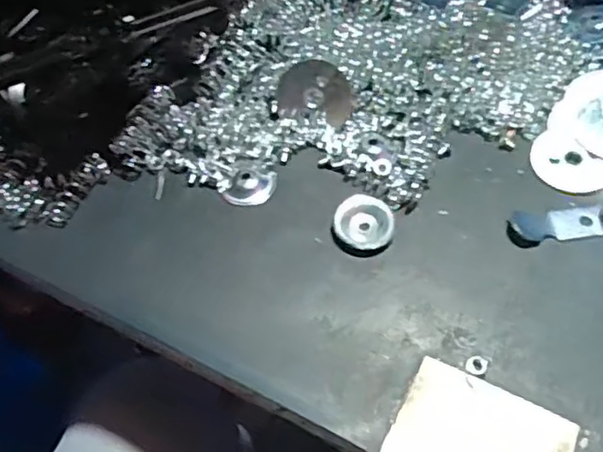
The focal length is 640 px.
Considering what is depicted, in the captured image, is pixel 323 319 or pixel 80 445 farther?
pixel 80 445

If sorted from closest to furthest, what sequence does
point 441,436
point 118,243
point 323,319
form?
1. point 441,436
2. point 323,319
3. point 118,243

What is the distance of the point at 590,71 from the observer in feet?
1.33

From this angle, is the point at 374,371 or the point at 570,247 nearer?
the point at 374,371

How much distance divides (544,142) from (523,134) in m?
0.01

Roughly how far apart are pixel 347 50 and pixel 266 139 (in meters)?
0.07

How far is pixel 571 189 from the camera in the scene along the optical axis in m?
0.37

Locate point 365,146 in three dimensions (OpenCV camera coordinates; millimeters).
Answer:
(39, -49, 395)

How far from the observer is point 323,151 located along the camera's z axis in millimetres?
392

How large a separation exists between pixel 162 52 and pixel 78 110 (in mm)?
85

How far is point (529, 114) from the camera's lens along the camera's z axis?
1.314ft

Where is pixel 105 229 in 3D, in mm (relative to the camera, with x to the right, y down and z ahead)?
(-114, 2, 369)

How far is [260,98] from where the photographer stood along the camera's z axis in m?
0.40

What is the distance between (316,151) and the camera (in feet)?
1.29

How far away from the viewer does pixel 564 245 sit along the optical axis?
35.2 cm

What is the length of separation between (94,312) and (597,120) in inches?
12.40

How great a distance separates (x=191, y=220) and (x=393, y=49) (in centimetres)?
16.4

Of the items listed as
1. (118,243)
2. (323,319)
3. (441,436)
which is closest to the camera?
(441,436)

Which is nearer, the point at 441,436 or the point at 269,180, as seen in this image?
the point at 441,436

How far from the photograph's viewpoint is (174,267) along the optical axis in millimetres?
358

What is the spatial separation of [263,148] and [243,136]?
0.048 ft

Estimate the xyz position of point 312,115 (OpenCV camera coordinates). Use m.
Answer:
(0.007, -0.068, 0.395)

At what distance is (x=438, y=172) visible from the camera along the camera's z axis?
0.38 m
